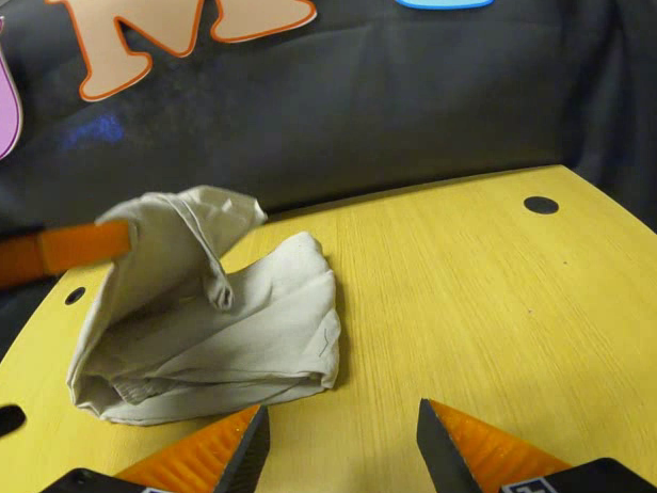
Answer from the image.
[request] Estimate how far from the lens the surface at <602, 392> is. Measure in inches. Reply in plain English.
[reply] I'd estimate 8in.
[request] Find the table. Give the pixel, then the depth in inches.
[reply] <557, 324>, 11in
[request] Which is farther from the spot the photo was taken from, the surface at <355, 127> or the surface at <132, 481>? Reply in plain English.
[reply] The surface at <355, 127>.
